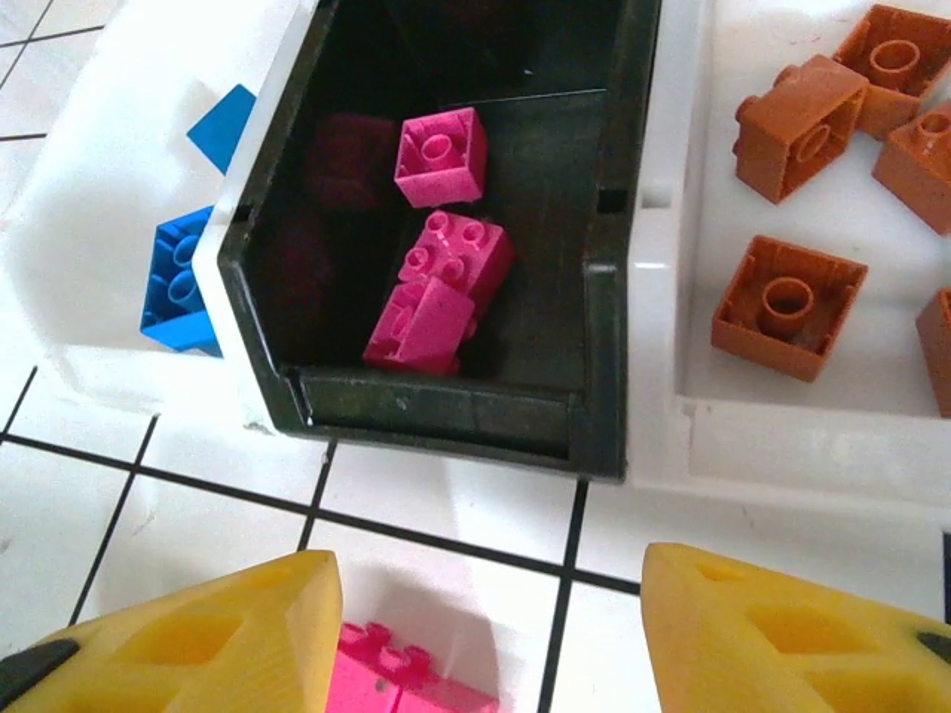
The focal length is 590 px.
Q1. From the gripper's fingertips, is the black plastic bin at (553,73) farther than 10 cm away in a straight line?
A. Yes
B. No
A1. A

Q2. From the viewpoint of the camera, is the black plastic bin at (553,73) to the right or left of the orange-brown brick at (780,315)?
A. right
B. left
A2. B

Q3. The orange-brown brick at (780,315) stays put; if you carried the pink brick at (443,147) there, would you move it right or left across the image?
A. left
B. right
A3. B

